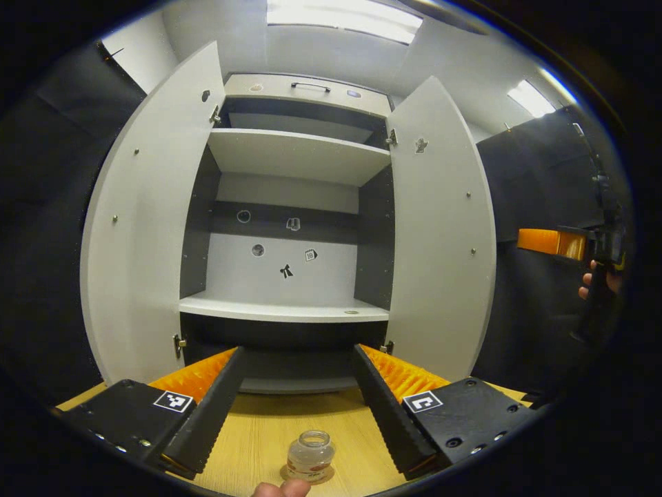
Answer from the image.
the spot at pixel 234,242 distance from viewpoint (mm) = 609
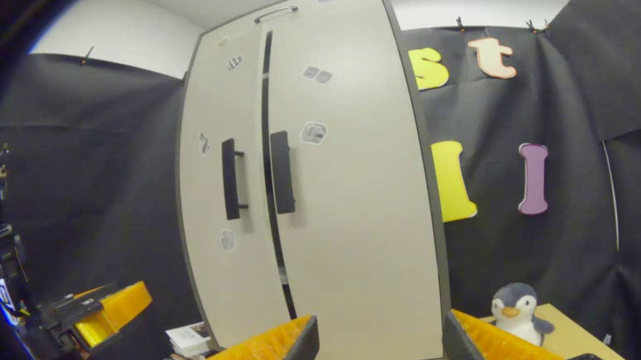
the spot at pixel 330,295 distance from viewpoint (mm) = 390
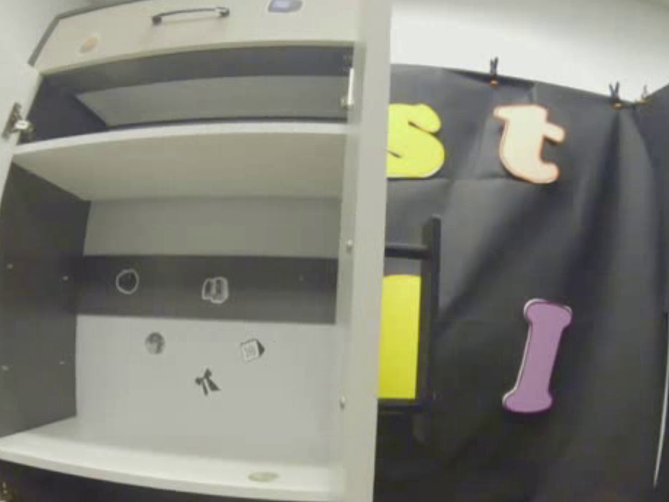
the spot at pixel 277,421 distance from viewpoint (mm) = 725
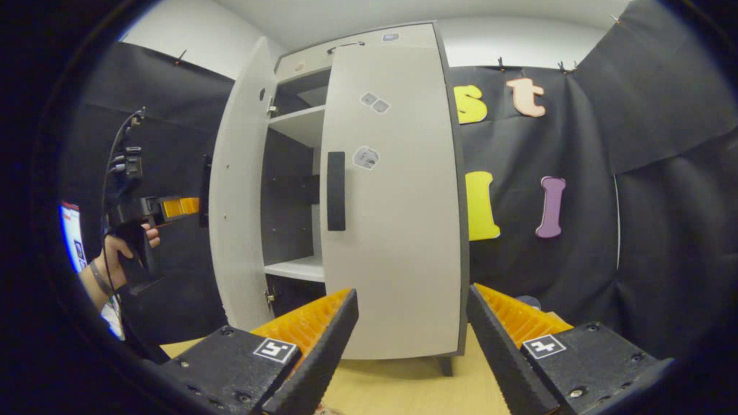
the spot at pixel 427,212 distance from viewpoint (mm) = 409
